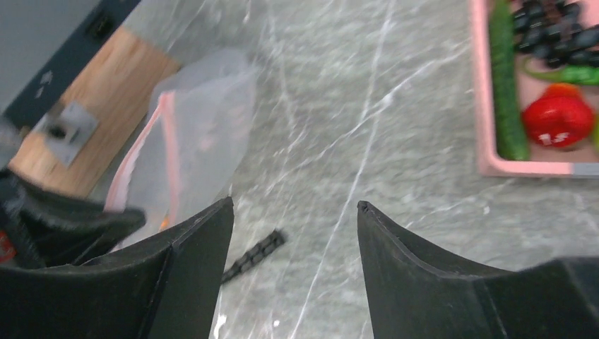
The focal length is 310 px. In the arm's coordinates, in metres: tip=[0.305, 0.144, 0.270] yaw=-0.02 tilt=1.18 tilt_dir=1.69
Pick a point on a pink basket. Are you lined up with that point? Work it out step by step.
Pink basket: pixel (543, 167)
Where the gripper would land, going straight down: (366, 239)
Error right in the image ≈ 0.174 m
Error up in the image ≈ 0.055 m
Image right, in the arm's axes = (cos(yaw), sin(yaw)) = (cos(-0.02), sin(-0.02)) = (1.000, -0.020)
Image up, in the arm's axes = (-sin(yaw), cos(yaw)) = (0.020, 1.000)
Move = error right × image right + error up × image up = 0.174 × (1.000, -0.020) + 0.055 × (0.020, 1.000) = (0.175, 0.052) m
Goal = tip + move = (0.305, 0.144) + (0.175, 0.052) = (0.480, 0.196) m
Distance to move = √(0.175² + 0.052²) = 0.183 m
Lined up (within 0.02 m)? 0.183 ≥ 0.02, so no
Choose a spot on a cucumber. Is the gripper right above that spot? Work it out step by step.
Cucumber: pixel (510, 138)
Where the gripper would land, going straight down: (366, 239)
Error right in the image ≈ 0.161 m
Error up in the image ≈ 0.096 m
Image right, in the arm's axes = (cos(yaw), sin(yaw)) = (cos(-0.02), sin(-0.02)) = (1.000, -0.020)
Image up, in the arm's axes = (-sin(yaw), cos(yaw)) = (0.020, 1.000)
Move = error right × image right + error up × image up = 0.161 × (1.000, -0.020) + 0.096 × (0.020, 1.000) = (0.163, 0.093) m
Goal = tip + move = (0.305, 0.144) + (0.163, 0.093) = (0.468, 0.237) m
Distance to move = √(0.163² + 0.093²) = 0.188 m
Lined up (within 0.02 m)? 0.188 ≥ 0.02, so no
